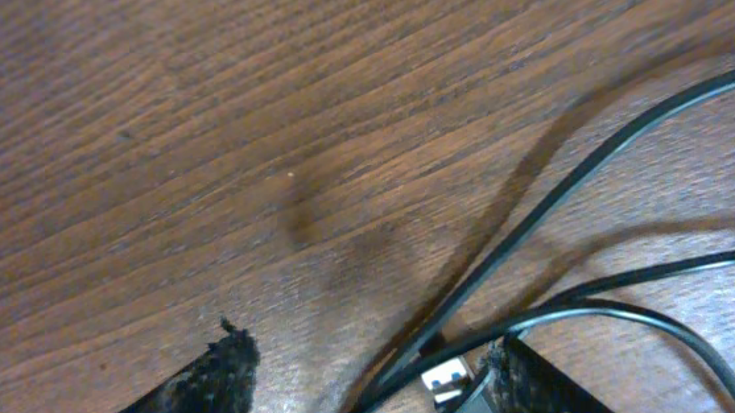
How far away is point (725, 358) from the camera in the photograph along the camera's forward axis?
0.115 m

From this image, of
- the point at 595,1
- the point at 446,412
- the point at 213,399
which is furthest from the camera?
the point at 446,412

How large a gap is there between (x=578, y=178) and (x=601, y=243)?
20 millimetres

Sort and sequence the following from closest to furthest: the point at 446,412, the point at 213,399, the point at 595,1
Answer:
the point at 213,399, the point at 595,1, the point at 446,412

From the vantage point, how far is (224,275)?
0.126 meters

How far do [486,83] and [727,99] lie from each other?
2.37 inches

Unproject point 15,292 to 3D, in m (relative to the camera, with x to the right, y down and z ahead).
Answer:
(-0.108, 0.026, 0.135)

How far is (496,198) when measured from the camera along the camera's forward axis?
0.114 metres

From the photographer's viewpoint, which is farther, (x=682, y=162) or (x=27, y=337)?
(x=27, y=337)

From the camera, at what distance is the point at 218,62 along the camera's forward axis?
0.115m

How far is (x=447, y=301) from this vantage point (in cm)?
11.9

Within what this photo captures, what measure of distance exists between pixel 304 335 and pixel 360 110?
0.221 feet

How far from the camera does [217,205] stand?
0.401 feet

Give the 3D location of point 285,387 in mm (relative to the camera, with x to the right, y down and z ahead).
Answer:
(-25, 55, 131)

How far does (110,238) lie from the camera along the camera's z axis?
0.128m

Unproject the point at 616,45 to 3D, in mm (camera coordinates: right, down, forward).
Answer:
(62, -40, 103)

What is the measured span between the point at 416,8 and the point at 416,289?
0.075 m

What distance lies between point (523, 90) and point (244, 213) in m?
0.082

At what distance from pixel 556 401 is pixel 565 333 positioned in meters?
0.056

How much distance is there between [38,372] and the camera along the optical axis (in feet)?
0.458

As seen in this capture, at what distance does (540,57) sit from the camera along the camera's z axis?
10.6 centimetres

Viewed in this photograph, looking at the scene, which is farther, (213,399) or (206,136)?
(206,136)
